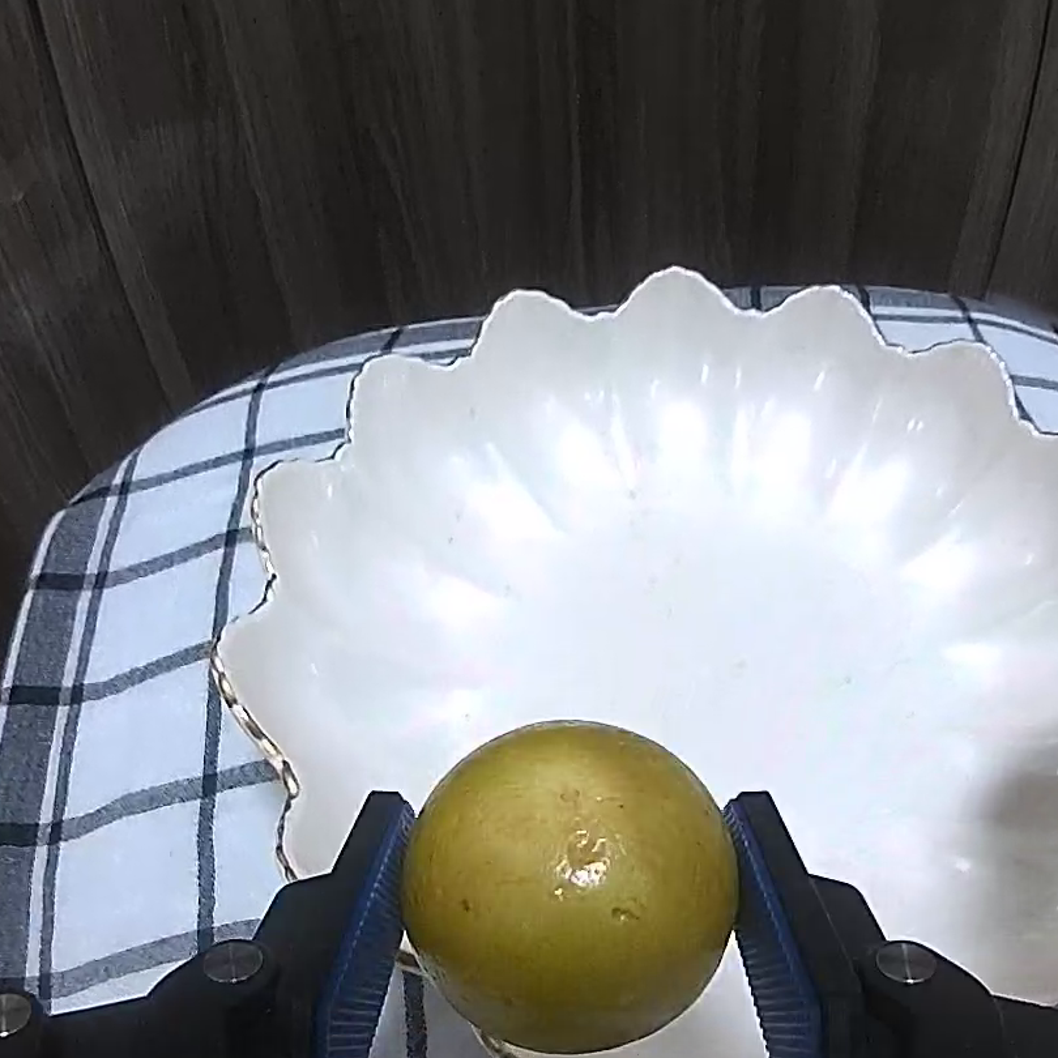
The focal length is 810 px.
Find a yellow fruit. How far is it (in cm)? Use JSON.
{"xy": [572, 864], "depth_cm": 8.6}
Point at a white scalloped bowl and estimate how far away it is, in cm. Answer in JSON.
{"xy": [783, 546], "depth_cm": 28.4}
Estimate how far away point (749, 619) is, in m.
0.264
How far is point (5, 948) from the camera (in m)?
0.190
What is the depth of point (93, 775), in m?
0.232
